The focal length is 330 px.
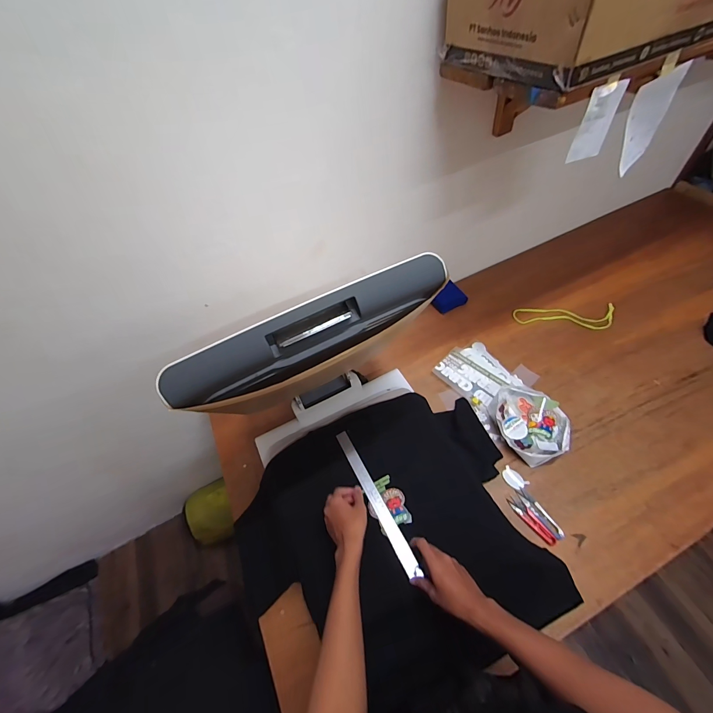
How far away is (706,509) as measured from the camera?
74.5cm

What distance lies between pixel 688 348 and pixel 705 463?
0.35m

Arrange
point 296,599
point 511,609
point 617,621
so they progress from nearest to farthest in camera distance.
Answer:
point 511,609
point 296,599
point 617,621

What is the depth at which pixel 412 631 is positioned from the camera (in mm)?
643

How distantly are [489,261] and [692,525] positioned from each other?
90.3 centimetres

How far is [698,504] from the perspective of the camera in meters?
0.76

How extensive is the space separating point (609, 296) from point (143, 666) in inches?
65.08

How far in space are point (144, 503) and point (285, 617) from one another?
126.2 centimetres

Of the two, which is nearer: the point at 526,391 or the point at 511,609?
the point at 511,609

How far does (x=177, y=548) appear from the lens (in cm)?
156.4

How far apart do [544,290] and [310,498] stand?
3.485ft

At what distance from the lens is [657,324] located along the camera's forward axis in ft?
3.33

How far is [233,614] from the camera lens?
862 mm

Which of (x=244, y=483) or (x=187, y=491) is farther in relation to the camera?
(x=187, y=491)

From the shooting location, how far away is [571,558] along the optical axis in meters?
0.71

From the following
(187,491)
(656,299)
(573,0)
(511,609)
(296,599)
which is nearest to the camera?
(573,0)

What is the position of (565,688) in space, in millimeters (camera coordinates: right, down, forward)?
(255, 404, 405)

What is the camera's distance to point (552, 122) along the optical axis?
890 mm

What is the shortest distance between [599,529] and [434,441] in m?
0.41

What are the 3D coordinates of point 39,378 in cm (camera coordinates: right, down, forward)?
(-123.3, 8.7, 129.8)

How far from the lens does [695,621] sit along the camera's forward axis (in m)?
1.23

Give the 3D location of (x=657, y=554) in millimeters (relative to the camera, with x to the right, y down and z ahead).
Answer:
(636, 418, 705)

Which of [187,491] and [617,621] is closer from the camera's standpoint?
[617,621]
